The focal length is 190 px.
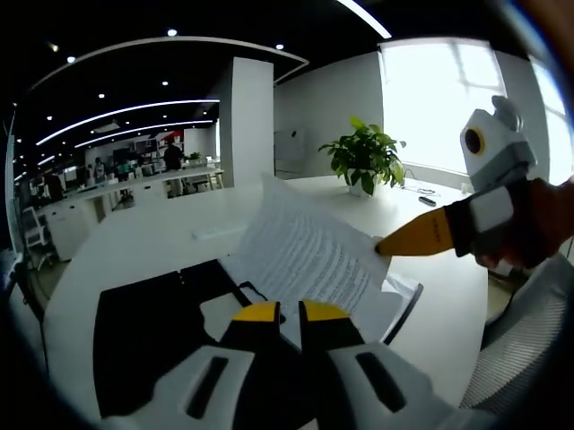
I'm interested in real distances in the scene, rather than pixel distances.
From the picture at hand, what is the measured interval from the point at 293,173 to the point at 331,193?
2832 mm

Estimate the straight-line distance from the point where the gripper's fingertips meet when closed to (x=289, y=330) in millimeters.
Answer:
107

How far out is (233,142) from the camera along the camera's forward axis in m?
2.58

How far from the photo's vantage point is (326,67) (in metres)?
2.53

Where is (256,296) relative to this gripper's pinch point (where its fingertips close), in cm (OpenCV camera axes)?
(-4.9, 5.6, 13.0)

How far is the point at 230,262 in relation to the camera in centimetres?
32.4

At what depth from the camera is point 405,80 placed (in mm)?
1632

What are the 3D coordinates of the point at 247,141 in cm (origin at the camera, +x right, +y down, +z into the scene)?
(-63.4, -111.9, 270.9)

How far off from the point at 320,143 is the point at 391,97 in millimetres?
1439

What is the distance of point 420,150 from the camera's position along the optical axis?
180.9 centimetres

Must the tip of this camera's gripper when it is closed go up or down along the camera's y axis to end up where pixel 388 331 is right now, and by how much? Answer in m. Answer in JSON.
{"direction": "down", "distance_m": 0.083}

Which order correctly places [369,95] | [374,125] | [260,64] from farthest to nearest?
[260,64]
[369,95]
[374,125]

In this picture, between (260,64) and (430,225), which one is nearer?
(430,225)

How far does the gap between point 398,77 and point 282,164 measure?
108.88 inches

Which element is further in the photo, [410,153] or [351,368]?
[410,153]

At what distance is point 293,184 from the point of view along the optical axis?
3.707 feet

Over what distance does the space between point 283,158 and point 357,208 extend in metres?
3.10

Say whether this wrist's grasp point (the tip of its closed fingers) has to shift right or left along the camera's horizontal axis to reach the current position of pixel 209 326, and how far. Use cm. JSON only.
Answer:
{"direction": "left", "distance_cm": 10.4}

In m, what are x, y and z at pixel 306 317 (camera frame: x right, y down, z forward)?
(0.009, 0.052, 0.086)

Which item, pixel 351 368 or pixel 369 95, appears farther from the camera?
pixel 369 95

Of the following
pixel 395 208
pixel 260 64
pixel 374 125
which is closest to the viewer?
pixel 395 208

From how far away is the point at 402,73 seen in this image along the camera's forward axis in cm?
162.0

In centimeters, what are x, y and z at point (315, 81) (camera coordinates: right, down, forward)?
(47.5, -243.0, 281.3)

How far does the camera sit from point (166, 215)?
0.61 m

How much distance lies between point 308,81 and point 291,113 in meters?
0.75

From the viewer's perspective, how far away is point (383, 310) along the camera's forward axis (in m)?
0.20

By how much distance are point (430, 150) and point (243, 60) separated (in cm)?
297.6
